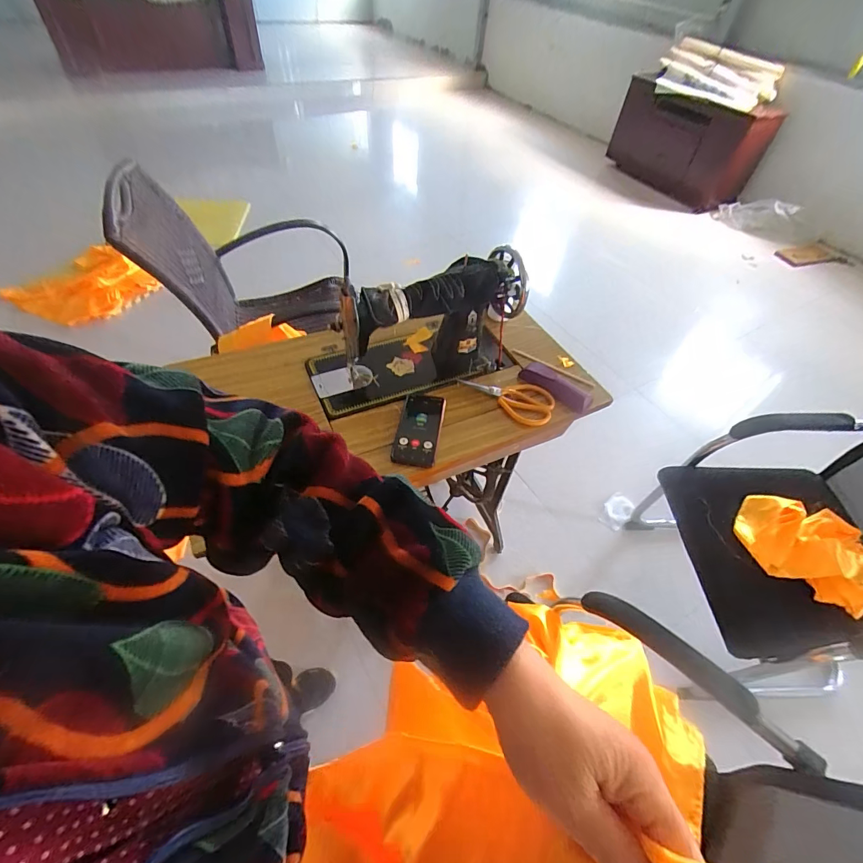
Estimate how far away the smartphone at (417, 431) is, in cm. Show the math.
Edge pixels: (425, 394), (410, 467)
Actual span across the view: about 13.3 cm
Span in the image = sqrt((425 - 410)^2 + (467 - 394)^2) = 75 px
Focal length: about 420 px
Depth = focal length * actual span / span in the image = 420 * 13.3 / 75 = 74.5 cm
